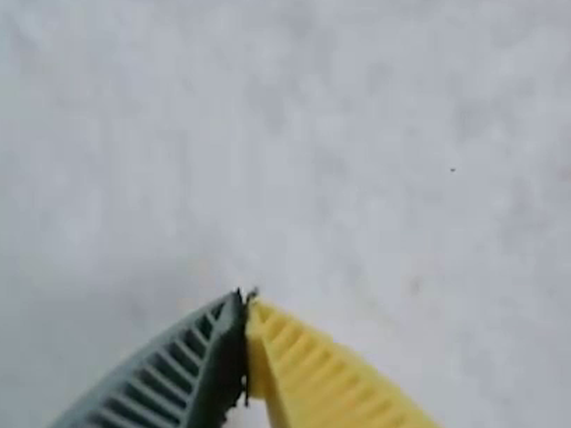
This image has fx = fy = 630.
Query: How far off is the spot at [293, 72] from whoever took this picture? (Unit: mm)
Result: 148 mm.
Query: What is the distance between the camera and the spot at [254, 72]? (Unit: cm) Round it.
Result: 15 cm.
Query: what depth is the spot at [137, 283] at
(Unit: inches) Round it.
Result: 6 in.
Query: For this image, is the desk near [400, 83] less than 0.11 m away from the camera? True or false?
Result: False.
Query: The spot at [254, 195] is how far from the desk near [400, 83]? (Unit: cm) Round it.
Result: 4 cm.
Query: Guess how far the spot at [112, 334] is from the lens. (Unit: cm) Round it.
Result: 14 cm.
